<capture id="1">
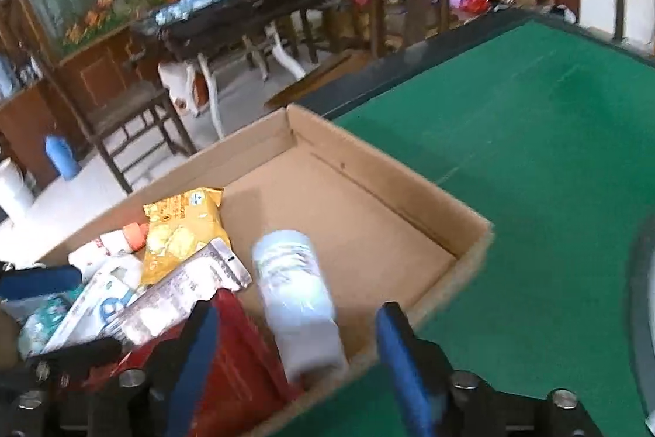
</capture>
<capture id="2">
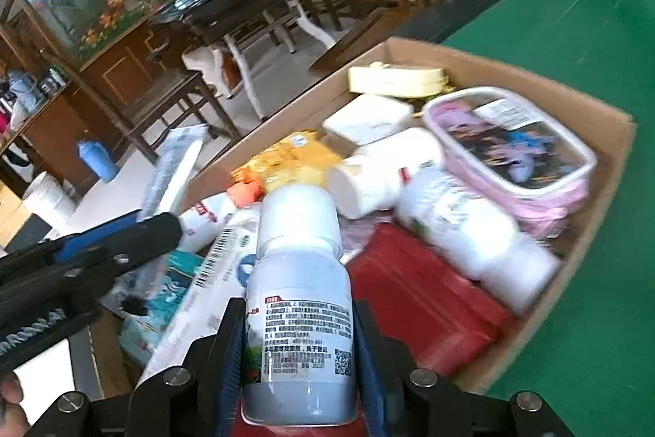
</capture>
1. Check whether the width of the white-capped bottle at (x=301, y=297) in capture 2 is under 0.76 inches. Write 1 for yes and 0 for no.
0
